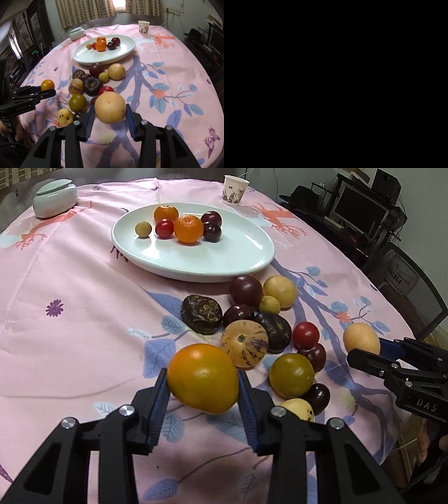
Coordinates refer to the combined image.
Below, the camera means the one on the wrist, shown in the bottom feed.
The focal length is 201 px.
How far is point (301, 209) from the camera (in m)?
1.034
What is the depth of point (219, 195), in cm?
53.9
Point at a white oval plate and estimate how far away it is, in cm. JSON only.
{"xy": [235, 252], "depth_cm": 30.5}
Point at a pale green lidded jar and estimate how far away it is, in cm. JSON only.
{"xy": [55, 198], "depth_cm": 33.2}
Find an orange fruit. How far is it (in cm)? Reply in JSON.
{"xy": [203, 378], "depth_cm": 9.8}
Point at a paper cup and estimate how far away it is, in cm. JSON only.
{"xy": [235, 190], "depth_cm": 45.9}
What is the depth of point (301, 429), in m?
0.062
